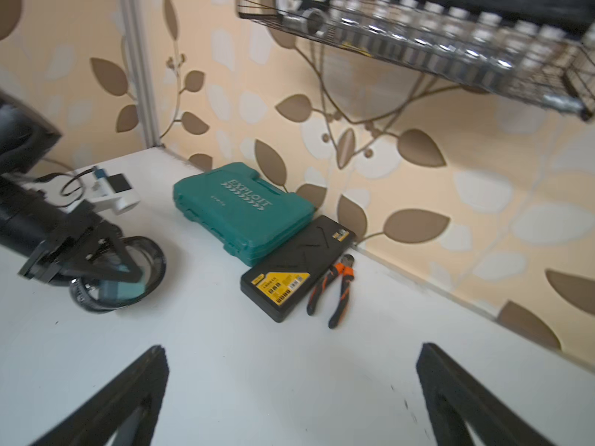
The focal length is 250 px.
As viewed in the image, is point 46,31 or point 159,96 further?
point 159,96

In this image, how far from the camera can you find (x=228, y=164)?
60.1 cm

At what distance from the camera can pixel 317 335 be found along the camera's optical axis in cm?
37.2

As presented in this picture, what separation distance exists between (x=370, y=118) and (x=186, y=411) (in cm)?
47.0

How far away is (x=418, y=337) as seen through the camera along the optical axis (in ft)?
1.32

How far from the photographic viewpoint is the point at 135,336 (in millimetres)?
319

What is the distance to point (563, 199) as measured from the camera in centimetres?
36.3

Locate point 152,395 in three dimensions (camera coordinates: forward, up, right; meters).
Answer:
(0.086, -0.056, -0.051)

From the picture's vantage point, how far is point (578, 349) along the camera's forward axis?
0.43m

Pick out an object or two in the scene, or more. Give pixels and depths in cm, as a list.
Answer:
- pouch (153, 266): 35.0 cm

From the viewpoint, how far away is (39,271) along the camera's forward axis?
10.42 inches

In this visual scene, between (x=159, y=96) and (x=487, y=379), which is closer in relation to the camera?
(x=487, y=379)

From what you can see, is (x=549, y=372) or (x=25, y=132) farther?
(x=549, y=372)

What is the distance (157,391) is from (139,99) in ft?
2.59

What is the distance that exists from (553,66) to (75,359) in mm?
537

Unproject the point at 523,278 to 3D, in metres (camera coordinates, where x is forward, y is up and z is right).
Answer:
(0.429, -0.086, 0.371)

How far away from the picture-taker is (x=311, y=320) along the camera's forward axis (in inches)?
15.31

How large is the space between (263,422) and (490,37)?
0.41m
